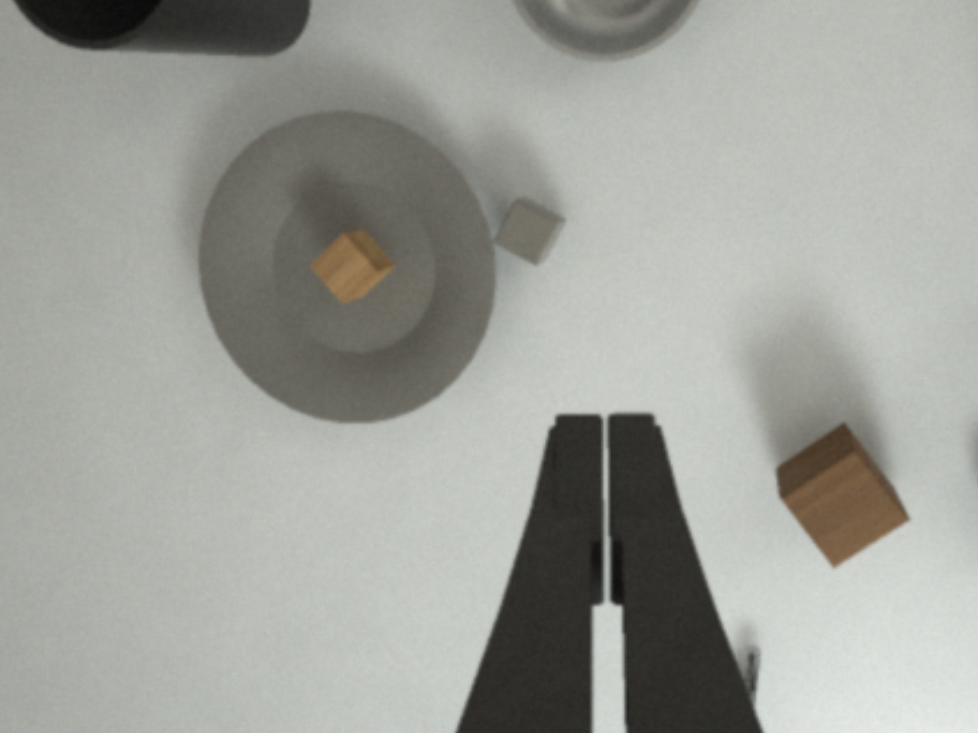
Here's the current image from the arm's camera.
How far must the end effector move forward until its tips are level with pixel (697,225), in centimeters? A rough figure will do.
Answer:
23 centimeters
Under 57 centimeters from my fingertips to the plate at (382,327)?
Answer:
yes
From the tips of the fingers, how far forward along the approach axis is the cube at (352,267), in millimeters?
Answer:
219 millimeters
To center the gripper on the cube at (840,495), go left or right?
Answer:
right
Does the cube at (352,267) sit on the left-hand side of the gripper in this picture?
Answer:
yes
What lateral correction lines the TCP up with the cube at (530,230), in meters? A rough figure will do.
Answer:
0.03 meters to the left
